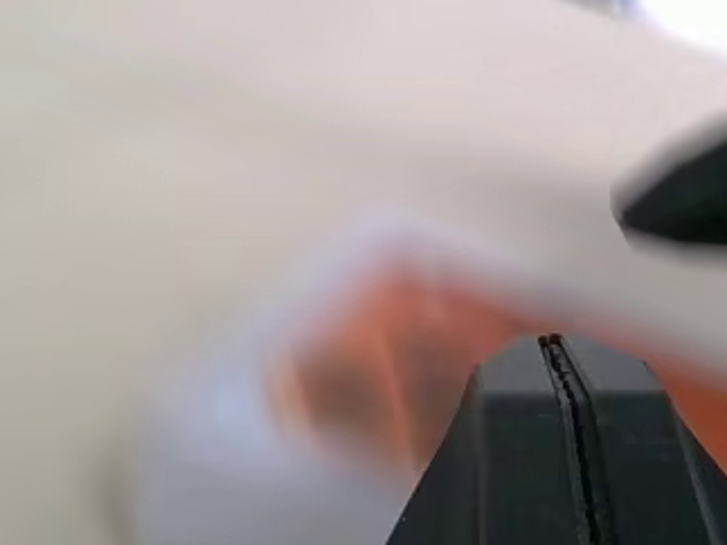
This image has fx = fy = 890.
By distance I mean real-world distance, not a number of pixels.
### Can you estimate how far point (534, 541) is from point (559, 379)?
0.020 m

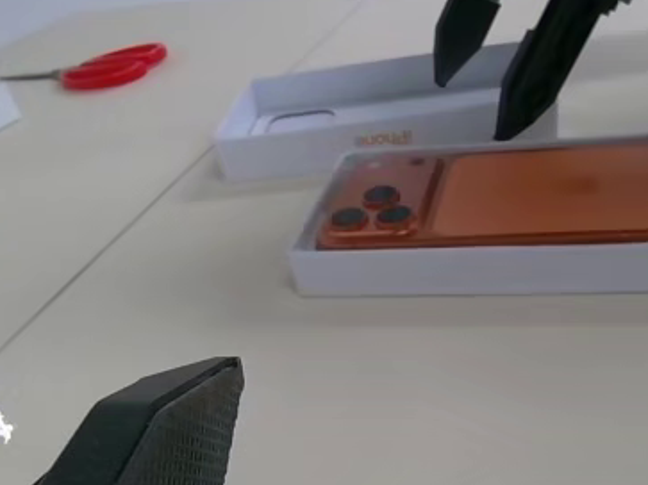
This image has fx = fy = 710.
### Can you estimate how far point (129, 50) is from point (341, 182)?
0.415 m

